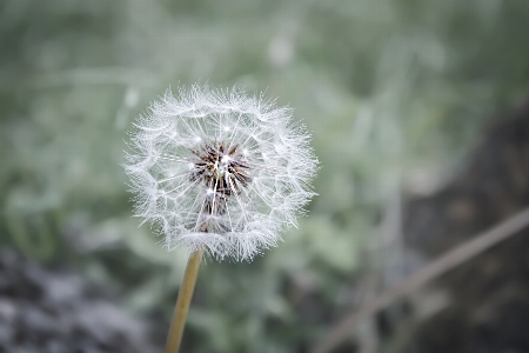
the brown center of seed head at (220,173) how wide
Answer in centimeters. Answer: 1.4 cm
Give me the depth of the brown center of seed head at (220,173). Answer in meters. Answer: 0.195 m
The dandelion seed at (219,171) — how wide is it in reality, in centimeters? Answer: 4.5 cm
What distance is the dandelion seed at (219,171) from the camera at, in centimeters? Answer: 19.5 cm
